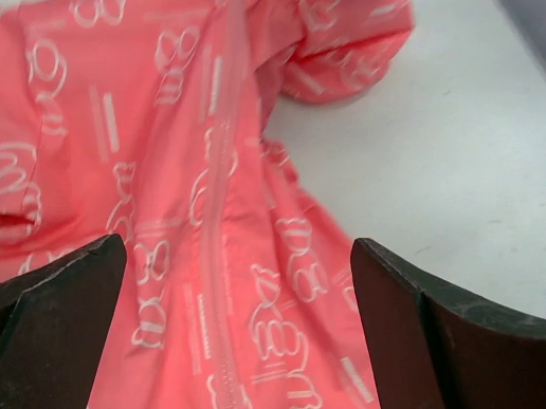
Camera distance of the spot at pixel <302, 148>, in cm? 40.7cm
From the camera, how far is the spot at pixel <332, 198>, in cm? 40.3cm
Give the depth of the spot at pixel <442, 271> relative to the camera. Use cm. 42.6cm
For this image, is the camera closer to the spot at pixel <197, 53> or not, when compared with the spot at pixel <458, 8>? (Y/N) Y
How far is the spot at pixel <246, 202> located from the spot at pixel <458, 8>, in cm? 46.4cm
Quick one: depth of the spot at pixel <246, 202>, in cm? 29.7cm
